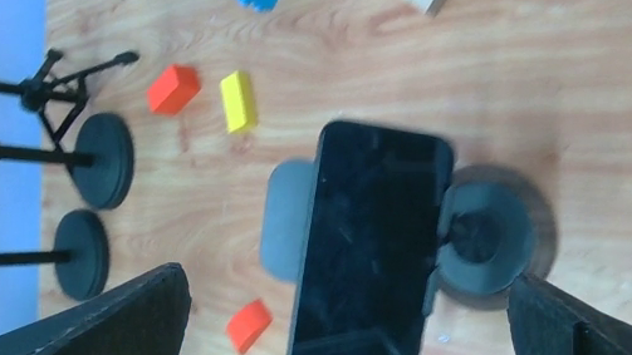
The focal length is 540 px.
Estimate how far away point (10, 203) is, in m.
0.74
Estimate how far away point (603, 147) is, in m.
0.31
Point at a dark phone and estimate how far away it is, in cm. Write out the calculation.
Pixel: (382, 167)
Edges: (302, 250), (434, 270)
Size in the image = √((434 − 302)² + (270 − 250)²) = 134 px
Physical size ≈ 6.8 cm
Distance = focal length × physical size / size in the image = 540 × 6.8 / 134 = 27.4 cm
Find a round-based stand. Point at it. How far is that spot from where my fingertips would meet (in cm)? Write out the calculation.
Where the fingertips would meet: pixel (346, 276), depth ≈ 14.9 cm
Round-based stand: pixel (104, 139), depth ≈ 60.0 cm
Forward = object depth − fingertip depth = 60.0 − 14.9 = 45.1 cm
Right of the fingertips ≈ -28.8 cm
Down from the fingertips ≈ -9.8 cm
Total distance = √(forward² + right² + down²) = √(45.1² + (-28.8)² + (-9.8)²) = 54.4 cm
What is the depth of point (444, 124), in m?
0.37
